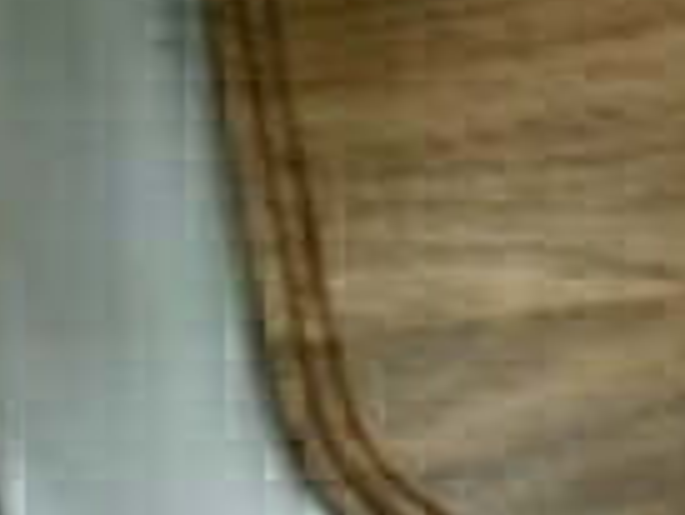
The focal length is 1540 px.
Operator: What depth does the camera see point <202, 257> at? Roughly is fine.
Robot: approximately 35 centimetres
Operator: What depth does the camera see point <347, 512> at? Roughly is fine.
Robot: approximately 33 centimetres
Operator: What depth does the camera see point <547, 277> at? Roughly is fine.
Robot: approximately 34 centimetres
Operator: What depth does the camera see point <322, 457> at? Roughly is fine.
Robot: approximately 33 centimetres
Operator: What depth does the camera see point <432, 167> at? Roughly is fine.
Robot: approximately 35 centimetres
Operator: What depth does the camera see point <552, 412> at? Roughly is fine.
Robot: approximately 34 centimetres
